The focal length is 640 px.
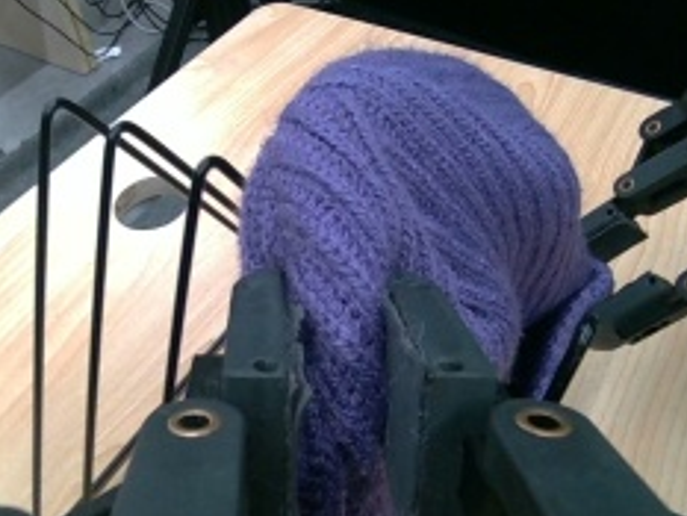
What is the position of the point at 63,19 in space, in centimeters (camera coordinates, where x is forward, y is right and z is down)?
(140.0, -63.6, -54.4)

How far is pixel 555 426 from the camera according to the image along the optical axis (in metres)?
0.072

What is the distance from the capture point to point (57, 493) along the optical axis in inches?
10.92

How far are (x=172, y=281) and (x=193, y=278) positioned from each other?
1.2cm

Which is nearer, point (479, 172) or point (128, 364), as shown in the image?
point (479, 172)

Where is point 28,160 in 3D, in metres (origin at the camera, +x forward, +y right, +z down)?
(1.298, -0.673, -0.209)

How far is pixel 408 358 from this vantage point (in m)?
0.081

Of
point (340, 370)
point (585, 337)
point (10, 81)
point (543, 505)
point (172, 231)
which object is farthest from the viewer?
point (10, 81)

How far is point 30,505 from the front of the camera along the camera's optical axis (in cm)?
27.3

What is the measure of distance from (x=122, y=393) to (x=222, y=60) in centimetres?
29.7

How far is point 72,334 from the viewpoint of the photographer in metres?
0.336

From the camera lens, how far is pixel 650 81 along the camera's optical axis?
122.5 centimetres

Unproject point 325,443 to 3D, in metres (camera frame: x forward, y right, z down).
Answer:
(0.086, -0.003, 0.025)

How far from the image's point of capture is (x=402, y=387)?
83 mm

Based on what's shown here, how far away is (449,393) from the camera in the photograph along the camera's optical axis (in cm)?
7.6

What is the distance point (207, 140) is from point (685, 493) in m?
0.339

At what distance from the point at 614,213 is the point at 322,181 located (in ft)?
0.585

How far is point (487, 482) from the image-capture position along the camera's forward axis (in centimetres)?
7.0

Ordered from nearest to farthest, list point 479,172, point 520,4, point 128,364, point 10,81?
point 479,172
point 128,364
point 520,4
point 10,81

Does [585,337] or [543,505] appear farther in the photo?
[585,337]

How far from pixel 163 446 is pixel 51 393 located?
0.942ft

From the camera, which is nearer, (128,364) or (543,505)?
(543,505)

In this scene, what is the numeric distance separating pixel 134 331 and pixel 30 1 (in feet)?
4.352
